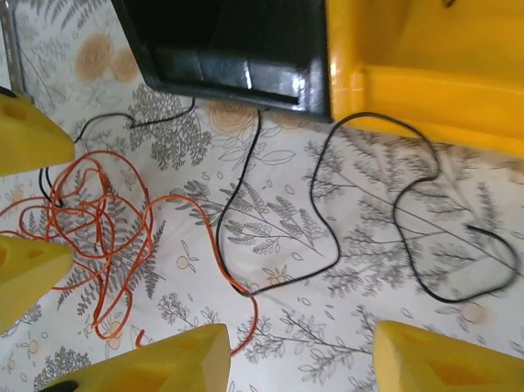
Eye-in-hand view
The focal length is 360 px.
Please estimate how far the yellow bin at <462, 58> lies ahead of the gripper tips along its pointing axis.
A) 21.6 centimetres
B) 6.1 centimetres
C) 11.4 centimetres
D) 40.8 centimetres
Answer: C
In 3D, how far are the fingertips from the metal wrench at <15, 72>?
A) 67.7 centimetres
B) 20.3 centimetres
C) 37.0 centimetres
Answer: C
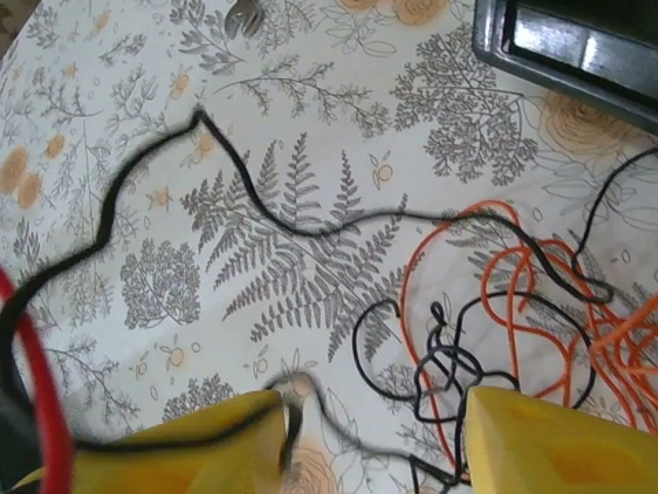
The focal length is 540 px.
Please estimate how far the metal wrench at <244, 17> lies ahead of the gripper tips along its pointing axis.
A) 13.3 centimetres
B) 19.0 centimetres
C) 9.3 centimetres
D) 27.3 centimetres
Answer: D
